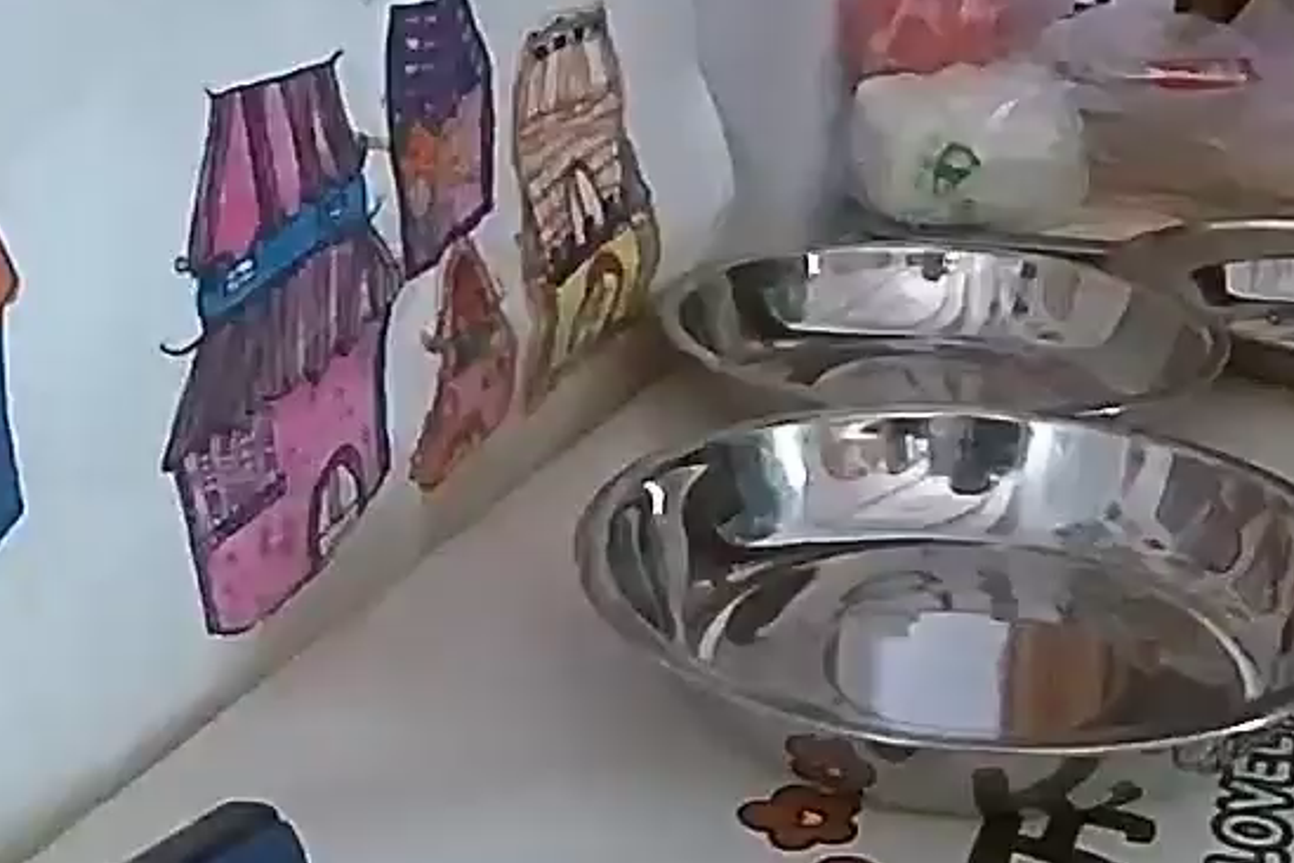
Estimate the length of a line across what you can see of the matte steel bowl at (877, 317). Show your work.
Physical span ~ 16.5 cm
Edges: (663, 316), (1221, 336)
Apparent span = sqrt((1221 - 663)**2 + (336 - 316)**2) = 558 px
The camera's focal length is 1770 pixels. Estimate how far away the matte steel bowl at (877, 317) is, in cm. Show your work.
Distance = focal length * physical span / apparent span = 1770 * 16.5 / 558 = 52.3 cm
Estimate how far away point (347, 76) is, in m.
0.357
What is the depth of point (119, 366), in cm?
30.0
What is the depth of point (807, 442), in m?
0.395
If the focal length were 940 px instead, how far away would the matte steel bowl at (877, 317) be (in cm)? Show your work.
Distance = focal length * physical span / apparent span = 940 * 16.5 / 558 = 27.8 cm
